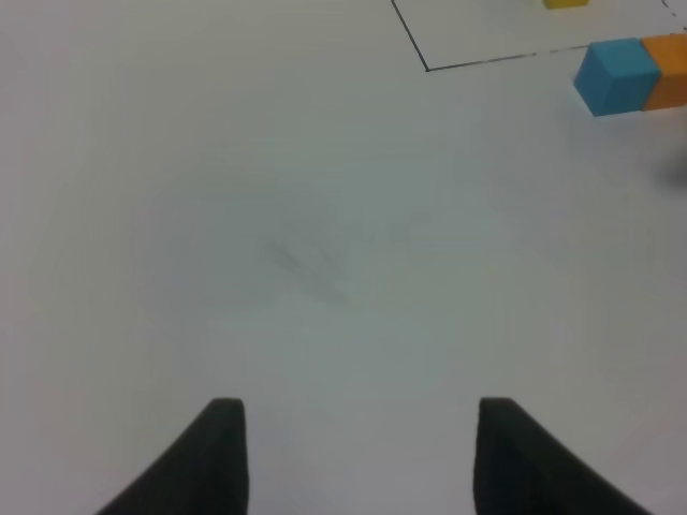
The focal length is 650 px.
Which lies at a shorter distance from the camera: the point at (147,104) or the point at (213,364)?

In this photo, of the point at (147,104) and the point at (213,364), the one closer to the camera is the point at (213,364).

Looking at this photo, what's the depth of the point at (395,361)?

The point at (395,361) is at a depth of 38.7 cm.

How far does the point at (368,200) lie from the point of view of this shot?

The range from the camera to the point at (368,200) is 45.4 cm.

Estimate depth: the point at (170,109).

The depth of the point at (170,109) is 50.0 cm.

Figure out whether the point at (165,53) or the point at (218,221) is nearer the camera.

Of the two, the point at (218,221) and the point at (165,53), the one nearest the camera is the point at (218,221).

